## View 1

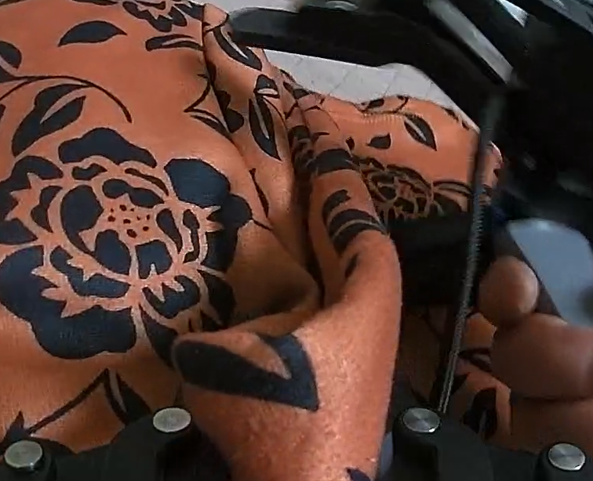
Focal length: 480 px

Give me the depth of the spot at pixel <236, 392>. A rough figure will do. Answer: approx. 7 cm
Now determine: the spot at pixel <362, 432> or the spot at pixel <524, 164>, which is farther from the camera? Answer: the spot at pixel <524, 164>
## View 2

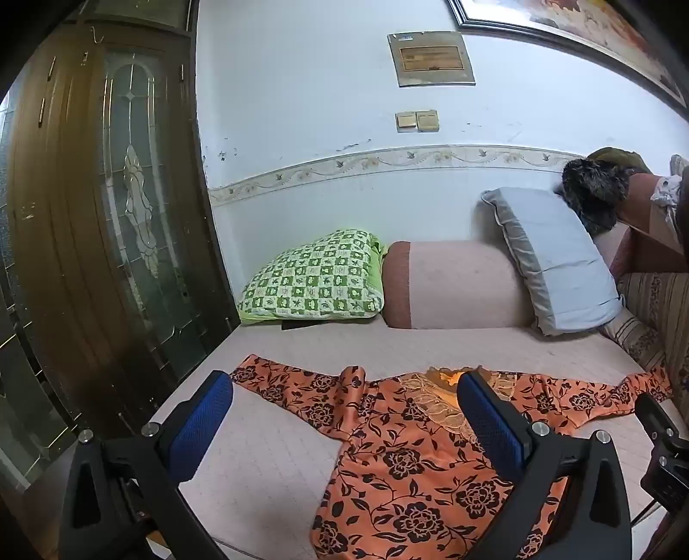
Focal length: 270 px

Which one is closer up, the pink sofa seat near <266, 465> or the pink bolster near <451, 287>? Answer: the pink sofa seat
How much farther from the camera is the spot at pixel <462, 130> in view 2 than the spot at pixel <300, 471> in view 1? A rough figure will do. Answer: 77 cm
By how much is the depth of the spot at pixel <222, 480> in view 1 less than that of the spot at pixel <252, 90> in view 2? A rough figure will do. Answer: 89 cm
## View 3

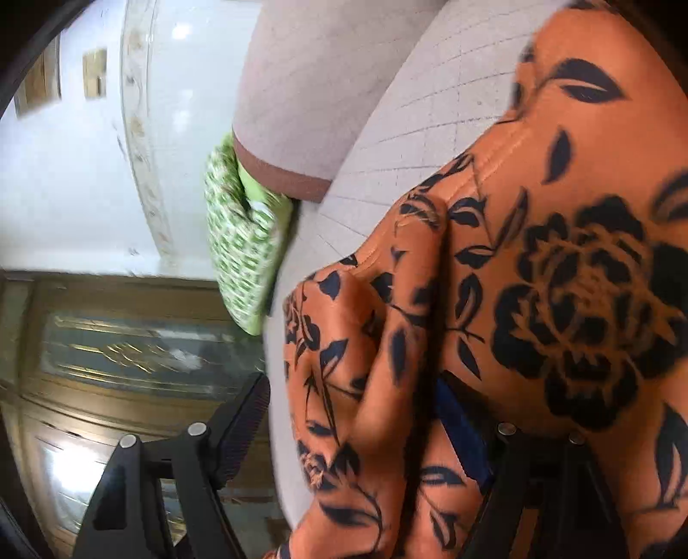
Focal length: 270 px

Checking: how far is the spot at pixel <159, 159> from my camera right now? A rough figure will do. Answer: approx. 61 cm
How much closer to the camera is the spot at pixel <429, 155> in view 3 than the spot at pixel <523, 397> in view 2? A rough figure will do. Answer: 26 cm
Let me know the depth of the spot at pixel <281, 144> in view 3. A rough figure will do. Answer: approx. 36 cm
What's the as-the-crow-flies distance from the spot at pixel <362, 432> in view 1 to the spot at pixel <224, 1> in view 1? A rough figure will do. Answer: approx. 45 cm
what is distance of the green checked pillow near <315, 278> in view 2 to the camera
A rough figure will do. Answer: approx. 87 cm
